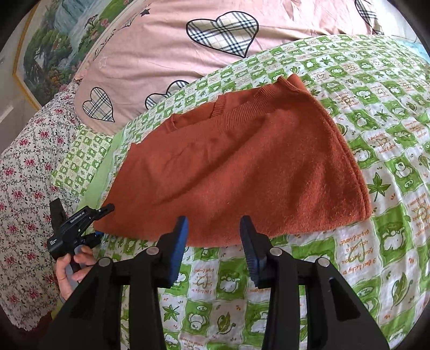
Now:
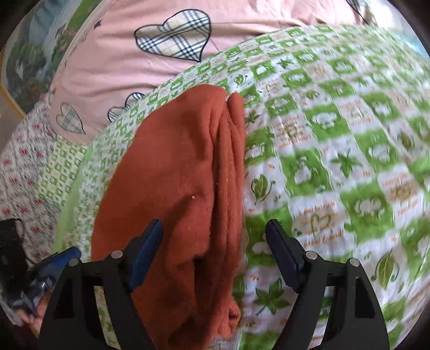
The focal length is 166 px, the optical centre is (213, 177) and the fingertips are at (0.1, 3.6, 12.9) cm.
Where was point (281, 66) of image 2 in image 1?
[323, 63]
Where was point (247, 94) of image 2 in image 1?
[303, 80]
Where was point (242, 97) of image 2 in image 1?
[301, 81]
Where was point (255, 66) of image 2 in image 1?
[305, 61]
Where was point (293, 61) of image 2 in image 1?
[331, 60]
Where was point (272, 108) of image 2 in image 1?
[327, 87]
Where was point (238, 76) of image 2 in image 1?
[293, 67]
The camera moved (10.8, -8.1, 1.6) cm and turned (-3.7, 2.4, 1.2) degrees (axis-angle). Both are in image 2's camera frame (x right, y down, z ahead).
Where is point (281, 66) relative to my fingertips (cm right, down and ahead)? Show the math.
Match in image 1: (323, 63)
Lens distortion: too large to triangulate
Estimated depth: about 19.8 cm
Right of the camera: about 10.5 cm
Down from the camera: about -17.2 cm
Offset = (right, down, depth) - fingertips = (10.5, -17.2, 19.8) - (0.1, 3.6, 12.9) = (10.4, -20.8, 6.9) cm
Between the fingers? no
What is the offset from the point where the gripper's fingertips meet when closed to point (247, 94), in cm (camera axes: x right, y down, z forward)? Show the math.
Match in image 1: (303, 80)
Lens distortion: too large to triangulate
Estimated depth: about 21.4 cm
Right of the camera: about 4.9 cm
Down from the camera: about -11.9 cm
Offset = (right, down, depth) - fingertips = (4.9, -11.9, 21.4) - (0.1, 3.6, 12.9) = (4.8, -15.5, 8.5) cm
Between the fingers? no
